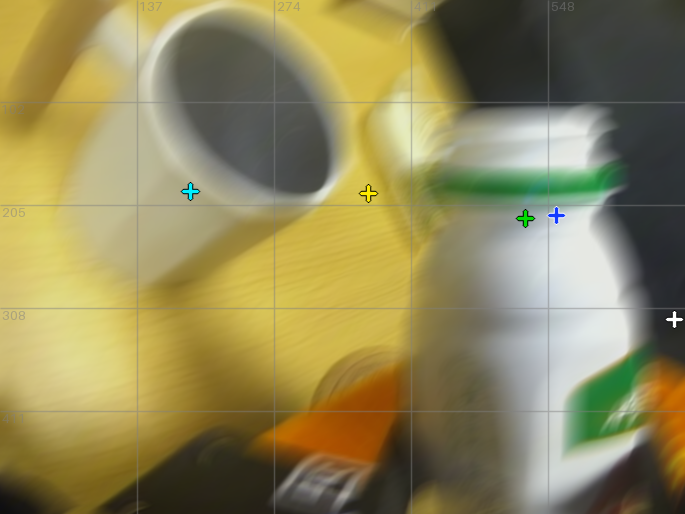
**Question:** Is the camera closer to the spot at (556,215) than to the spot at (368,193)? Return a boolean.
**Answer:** true

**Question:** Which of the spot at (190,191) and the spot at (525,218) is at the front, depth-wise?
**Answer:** spot at (525,218)

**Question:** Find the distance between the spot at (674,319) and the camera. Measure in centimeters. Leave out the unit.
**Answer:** 58.4

